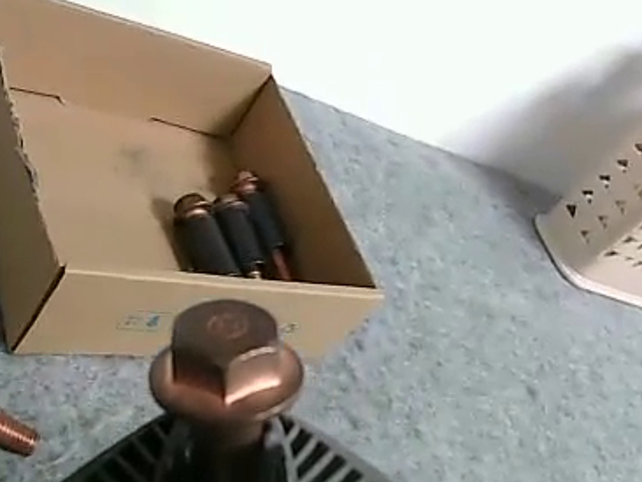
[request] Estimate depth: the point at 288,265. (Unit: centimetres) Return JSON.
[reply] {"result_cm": 39.0}
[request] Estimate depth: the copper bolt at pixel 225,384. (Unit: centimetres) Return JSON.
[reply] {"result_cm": 9.9}
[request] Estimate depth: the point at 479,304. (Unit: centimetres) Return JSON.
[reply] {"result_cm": 50.3}
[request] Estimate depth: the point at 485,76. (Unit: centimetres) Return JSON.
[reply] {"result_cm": 59.0}
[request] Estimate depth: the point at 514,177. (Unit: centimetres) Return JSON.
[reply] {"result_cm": 67.9}
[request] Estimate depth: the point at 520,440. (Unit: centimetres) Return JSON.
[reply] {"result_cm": 42.9}
